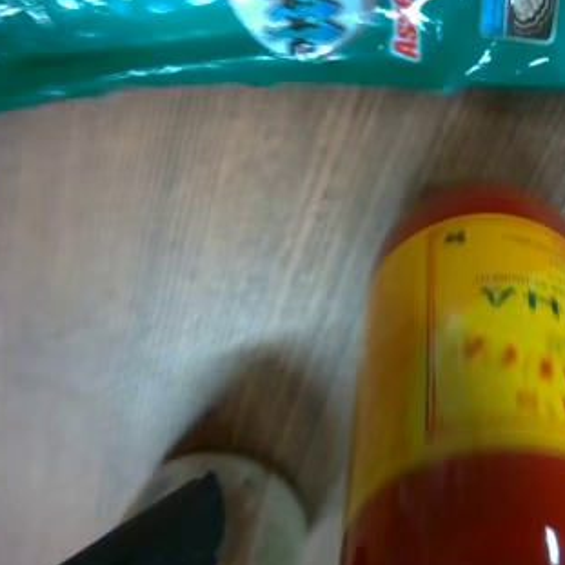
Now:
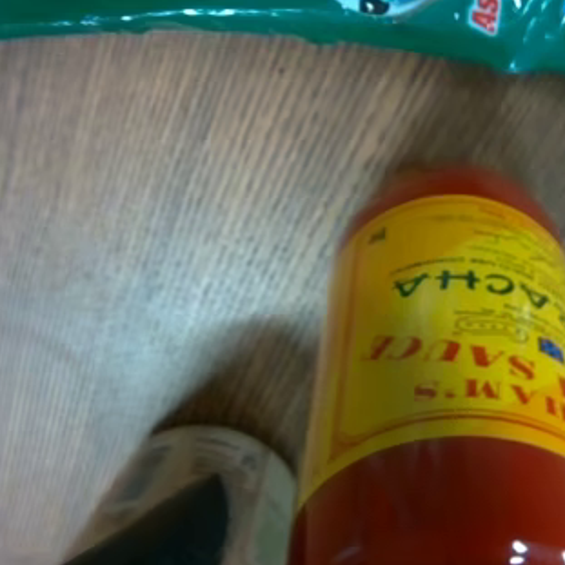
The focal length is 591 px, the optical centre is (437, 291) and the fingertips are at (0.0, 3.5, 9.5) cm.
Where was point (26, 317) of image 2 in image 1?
[37, 364]
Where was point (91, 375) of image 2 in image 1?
[102, 413]
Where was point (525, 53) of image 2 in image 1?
[453, 74]
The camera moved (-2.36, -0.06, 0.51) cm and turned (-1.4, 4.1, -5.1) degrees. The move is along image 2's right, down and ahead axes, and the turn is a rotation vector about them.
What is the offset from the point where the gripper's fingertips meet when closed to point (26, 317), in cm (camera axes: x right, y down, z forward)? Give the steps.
Same point in image 1: (37, 364)
Lens distortion: small
Corrected for the turn = (37, 364) rotated by (1.4, -4.1, 5.1) degrees = (-32, 313)
Disparity in x = -32 - 26 = -58 px
Pixels from centre = -32 - 437 = -469 px
Depth = (focal length · move right - pixels from centre · move ahead) / disparity = (591 · (-2.36) - (-469) · 0.51) / (-58) = (-1394.76 - (-239.19)) / (-58) = -1155.57 / (-58) = 19.9 cm
Right of the camera = (x - centre x) · depth / focal length = (26 - 437) · 19.9 / 591 = -13.8 cm
Down from the camera = (y - centre y) · depth / focal length = (317 - 291) · 19.9 / 591 = 0.9 cm
From the fingertips = (right, down, depth) - fingertips = (-13.8, 0.9, 19.9) - (0.0, 3.5, 9.5) = (-13.8, -2.6, 10.4) cm
Between the fingers? no
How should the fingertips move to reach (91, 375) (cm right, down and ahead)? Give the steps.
Same point in image 1: (102, 413)
Lens distortion: small
Corrected for the turn = (102, 413) rotated by (1.4, -4.1, 5.1) degrees = (36, 370)
Disparity in x = 36 - 91 = -55 px
Pixels from centre = 36 - 437 = -401 px
Depth = (focal length · move right - pixels from centre · move ahead) / disparity = (591 · (-2.36) - (-401) · 0.51) / (-55) = (-1394.76 - (-204.51)) / (-55) = -1190.25 / (-55) = 21.6 cm
Right of the camera = (x - centre x) · depth / focal length = (91 - 437) · 21.6 / 591 = -12.6 cm
Down from the camera = (y - centre y) · depth / focal length = (375 - 291) · 21.6 / 591 = 3.1 cm
From the fingertips = (right, down, depth) - fingertips = (-12.6, 3.1, 21.6) - (0.0, 3.5, 9.5) = (-12.6, -0.4, 12.1) cm
Between the fingers? no
